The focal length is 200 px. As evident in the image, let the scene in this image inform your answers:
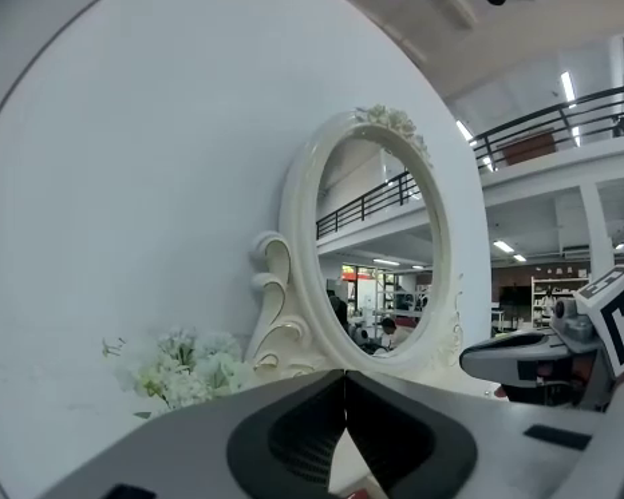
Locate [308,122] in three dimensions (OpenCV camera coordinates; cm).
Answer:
(-1.4, -28.0, 41.7)

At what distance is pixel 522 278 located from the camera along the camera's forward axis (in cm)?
382.3

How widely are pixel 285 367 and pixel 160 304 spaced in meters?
0.215

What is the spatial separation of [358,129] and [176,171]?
37.4 centimetres

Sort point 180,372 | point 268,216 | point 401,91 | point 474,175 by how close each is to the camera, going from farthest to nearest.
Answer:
point 474,175 → point 401,91 → point 268,216 → point 180,372

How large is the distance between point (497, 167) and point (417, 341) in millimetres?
3402

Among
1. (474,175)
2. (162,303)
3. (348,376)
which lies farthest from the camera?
(474,175)

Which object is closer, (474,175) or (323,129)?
(323,129)

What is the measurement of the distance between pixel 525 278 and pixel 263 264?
272.76 inches

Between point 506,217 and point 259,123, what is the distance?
3.708 metres

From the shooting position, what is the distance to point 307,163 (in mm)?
353

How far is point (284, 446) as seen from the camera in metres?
0.054

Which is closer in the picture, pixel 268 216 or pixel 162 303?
pixel 162 303

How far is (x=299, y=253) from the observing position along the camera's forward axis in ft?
1.022

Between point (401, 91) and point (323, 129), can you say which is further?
point (401, 91)

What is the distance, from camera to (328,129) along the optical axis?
1.252 ft

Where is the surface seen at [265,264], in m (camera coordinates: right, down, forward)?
(-0.070, 0.022, 0.308)

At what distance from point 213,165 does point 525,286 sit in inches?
277.31

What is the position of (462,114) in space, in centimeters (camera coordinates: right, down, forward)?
(290.7, -289.3, 309.1)

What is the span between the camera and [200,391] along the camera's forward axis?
148 millimetres

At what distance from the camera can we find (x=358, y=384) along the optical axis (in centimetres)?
8.3

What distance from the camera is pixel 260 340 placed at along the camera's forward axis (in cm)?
27.9

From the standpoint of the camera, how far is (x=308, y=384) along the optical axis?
0.084 meters
